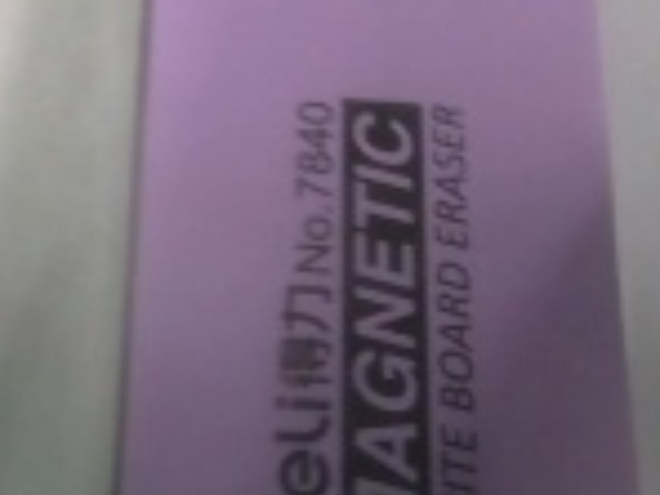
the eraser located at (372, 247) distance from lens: 0.102 metres
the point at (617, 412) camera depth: 0.104 metres
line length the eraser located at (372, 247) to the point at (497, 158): 0.017 metres
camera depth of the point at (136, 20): 0.130 metres
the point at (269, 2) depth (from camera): 0.105 metres
